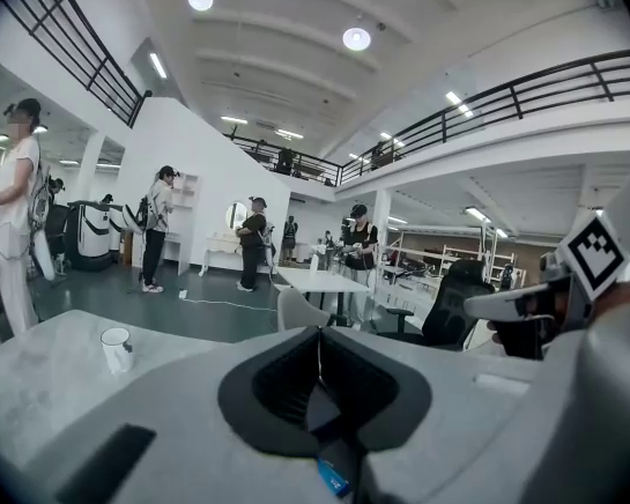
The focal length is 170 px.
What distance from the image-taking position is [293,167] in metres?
5.318

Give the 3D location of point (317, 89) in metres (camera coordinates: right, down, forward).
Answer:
(0.051, -5.303, 4.367)

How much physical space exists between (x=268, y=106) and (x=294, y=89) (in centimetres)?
123.8

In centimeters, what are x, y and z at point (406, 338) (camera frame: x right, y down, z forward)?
(73.9, 71.3, 125.3)

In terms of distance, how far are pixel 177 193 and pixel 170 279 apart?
1.641 m

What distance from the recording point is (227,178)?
3.149 meters

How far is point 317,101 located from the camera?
4.832m

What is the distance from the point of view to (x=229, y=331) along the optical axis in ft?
5.587

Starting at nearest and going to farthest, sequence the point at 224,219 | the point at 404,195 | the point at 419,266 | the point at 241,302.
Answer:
the point at 241,302, the point at 419,266, the point at 224,219, the point at 404,195

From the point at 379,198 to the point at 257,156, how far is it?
3889 mm

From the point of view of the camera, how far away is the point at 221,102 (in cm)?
463.1

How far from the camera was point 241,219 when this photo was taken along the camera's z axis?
3.393m

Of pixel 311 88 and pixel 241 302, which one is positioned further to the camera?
pixel 311 88

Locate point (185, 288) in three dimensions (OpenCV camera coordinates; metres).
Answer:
(-2.005, 0.585, 2.339)

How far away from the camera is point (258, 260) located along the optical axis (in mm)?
2852

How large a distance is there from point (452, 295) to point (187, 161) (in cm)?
451.6

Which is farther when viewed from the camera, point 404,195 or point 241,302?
point 404,195

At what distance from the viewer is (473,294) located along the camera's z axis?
0.953m

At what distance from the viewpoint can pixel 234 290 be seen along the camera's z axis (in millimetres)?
2749

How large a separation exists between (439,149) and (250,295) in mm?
3793

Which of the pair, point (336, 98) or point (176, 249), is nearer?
point (176, 249)

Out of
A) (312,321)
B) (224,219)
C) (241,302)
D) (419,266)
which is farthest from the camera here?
(224,219)

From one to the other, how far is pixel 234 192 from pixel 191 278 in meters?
1.852
